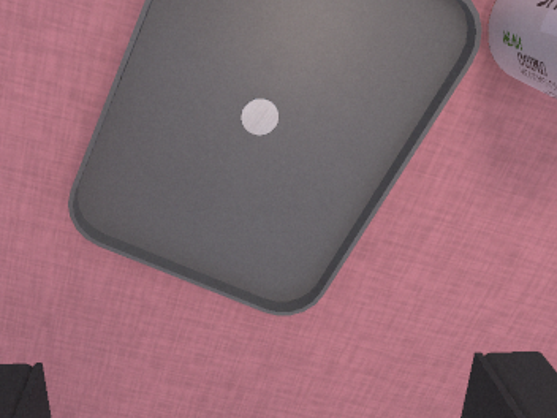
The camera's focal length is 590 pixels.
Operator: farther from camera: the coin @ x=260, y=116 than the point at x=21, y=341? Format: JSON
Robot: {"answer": false}
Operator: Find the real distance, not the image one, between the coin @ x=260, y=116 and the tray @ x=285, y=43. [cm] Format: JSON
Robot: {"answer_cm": 4.3}
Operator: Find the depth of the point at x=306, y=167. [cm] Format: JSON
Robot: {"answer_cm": 36.0}
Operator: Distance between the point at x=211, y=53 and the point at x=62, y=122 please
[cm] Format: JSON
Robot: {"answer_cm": 9.7}
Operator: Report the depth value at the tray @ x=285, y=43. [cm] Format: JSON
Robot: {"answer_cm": 32.8}
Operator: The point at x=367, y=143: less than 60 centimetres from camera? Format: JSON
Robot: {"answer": true}
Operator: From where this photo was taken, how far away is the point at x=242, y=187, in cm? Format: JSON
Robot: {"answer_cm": 36.2}
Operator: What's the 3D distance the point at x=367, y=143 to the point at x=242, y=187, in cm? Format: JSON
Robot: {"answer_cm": 7.9}
